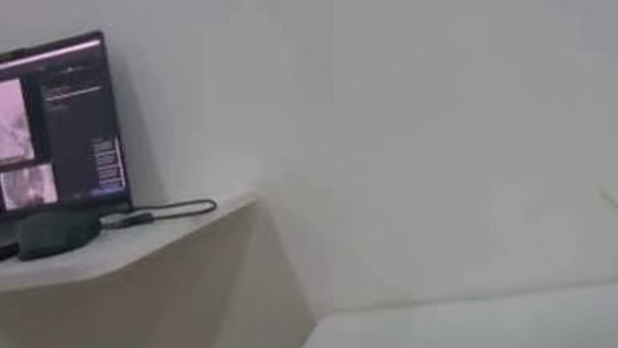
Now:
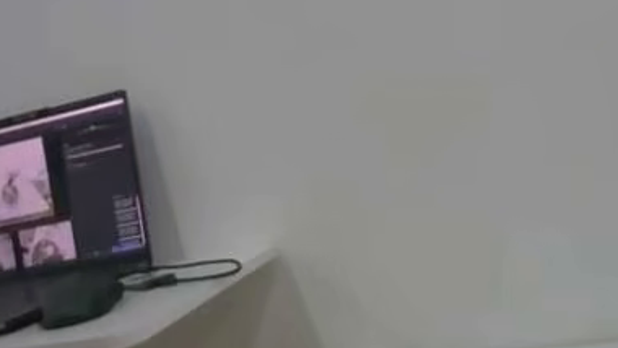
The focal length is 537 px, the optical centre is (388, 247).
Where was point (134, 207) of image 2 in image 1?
[113, 150]
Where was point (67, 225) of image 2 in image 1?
[48, 168]
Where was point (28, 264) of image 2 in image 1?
[10, 207]
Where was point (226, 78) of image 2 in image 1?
[204, 19]
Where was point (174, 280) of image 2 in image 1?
[151, 218]
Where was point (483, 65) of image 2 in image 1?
[461, 8]
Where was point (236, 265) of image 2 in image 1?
[212, 204]
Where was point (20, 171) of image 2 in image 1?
out of view
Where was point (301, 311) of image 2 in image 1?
[281, 255]
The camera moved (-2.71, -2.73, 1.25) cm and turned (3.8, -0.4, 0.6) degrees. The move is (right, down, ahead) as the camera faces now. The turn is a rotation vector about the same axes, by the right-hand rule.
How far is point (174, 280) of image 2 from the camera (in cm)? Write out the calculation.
Match in image 1: (151, 218)
Lens distortion: small
Without the rotation = (151, 218) rotated by (-3.8, 0.4, -0.6) degrees = (156, 256)
Parallax in y = 256 - 280 = -24 px
Pixels from centre = 256 - 247 = 9 px
Depth = (focal length * move down - pixels from centre * move ahead) / parallax = (537 * (-2.73) - 9 * 1.25) / (-24) = (-1466.01 - 11.25) / (-24) = -1477.26 / (-24) = 61.6 cm
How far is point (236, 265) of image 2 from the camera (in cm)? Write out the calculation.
Match in image 1: (212, 204)
Lens distortion: small
Without the rotation = (212, 204) rotated by (-3.8, 0.4, -0.6) degrees = (216, 242)
Parallax in y = 242 - 265 = -23 px
Pixels from centre = 242 - 247 = -5 px
Depth = (focal length * move down - pixels from centre * move ahead) / parallax = (537 * (-2.73) - (-5) * 1.25) / (-23) = (-1466.01 - (-6.25)) / (-23) = -1459.76 / (-23) = 63.5 cm
